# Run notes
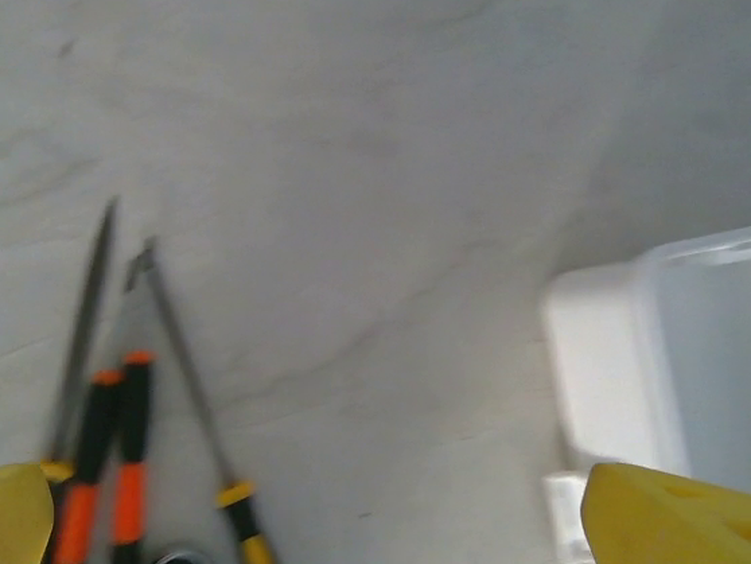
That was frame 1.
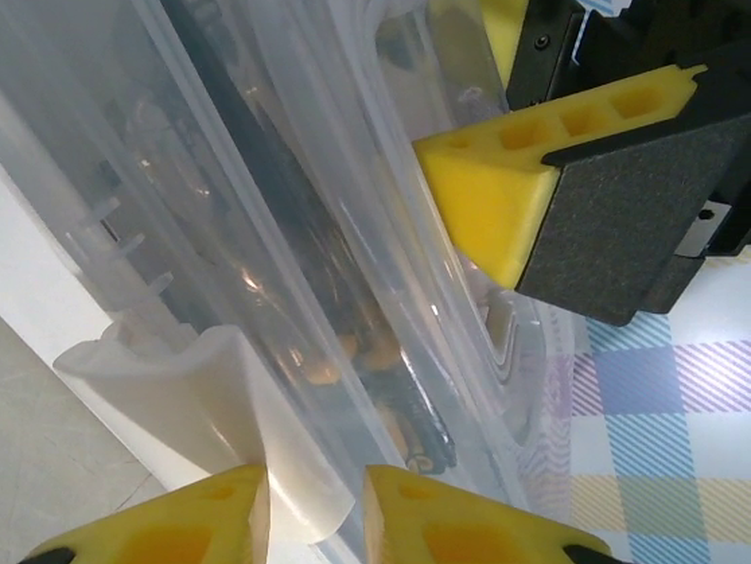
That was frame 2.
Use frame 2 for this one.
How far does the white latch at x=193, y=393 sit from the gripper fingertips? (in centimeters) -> 2.8cm in a straight line.
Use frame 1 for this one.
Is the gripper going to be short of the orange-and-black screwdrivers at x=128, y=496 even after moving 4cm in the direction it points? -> yes
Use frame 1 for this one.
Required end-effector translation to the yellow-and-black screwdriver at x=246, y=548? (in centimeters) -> Roughly 2.9cm left, 12.7cm down and 8.9cm forward.
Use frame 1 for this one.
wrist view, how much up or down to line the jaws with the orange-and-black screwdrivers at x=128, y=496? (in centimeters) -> About 10.0cm down.
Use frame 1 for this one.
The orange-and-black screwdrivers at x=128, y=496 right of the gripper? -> no
